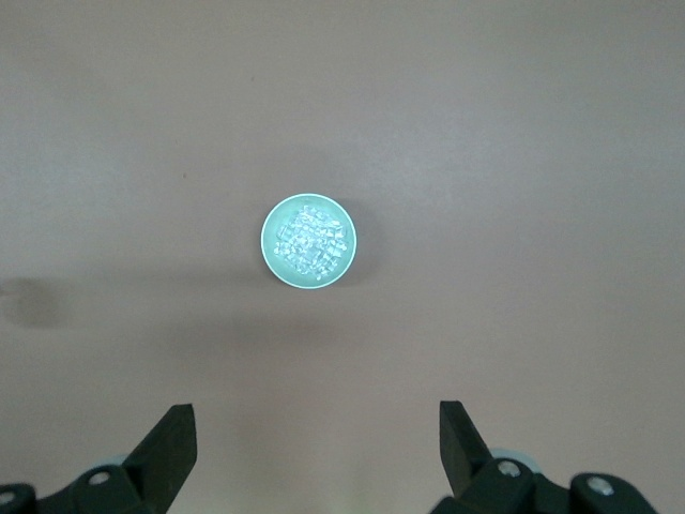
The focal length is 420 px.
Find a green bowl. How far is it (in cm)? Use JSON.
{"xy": [284, 213], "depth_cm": 61.0}
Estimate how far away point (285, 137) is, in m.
0.619
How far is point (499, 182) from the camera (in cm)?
62.0
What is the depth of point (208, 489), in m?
0.691
